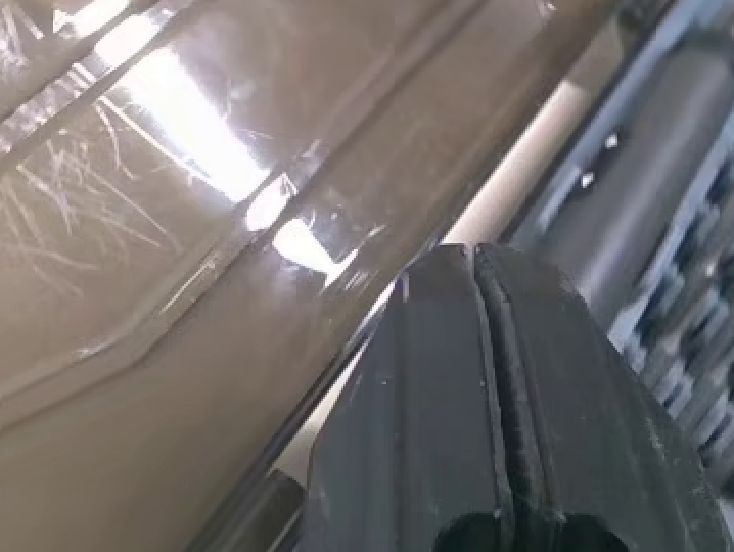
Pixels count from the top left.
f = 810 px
What's the depth to the surface at <438, 356>? A rough figure will do. Spell it out. -> seventy-two millimetres
Tell me the distance between the surface at <581, 385> and the surface at <1, 29>. A rough figure will do. Spell it out. -> one hundred thirty-four millimetres
What's the distance to the surface at <581, 385> from the camera position? A rough figure will do. Spell it out. -> sixty-eight millimetres
Determine the distance from the surface at <164, 174> to the surface at <272, 107>. A rough figure will do. Spell it out. -> twenty-six millimetres
What is the distance between the camera and the surface at <164, 174>? A rough figure will do. Spell it out. -> one hundred forty-nine millimetres
The surface at <438, 356> from the surface at <101, 84>, distance? A rough figure will do. Spell it out. -> one hundred seven millimetres
What's the camera depth reading for the surface at <31, 84>? A rough figure will do. Spell it out. -> one hundred fifty millimetres
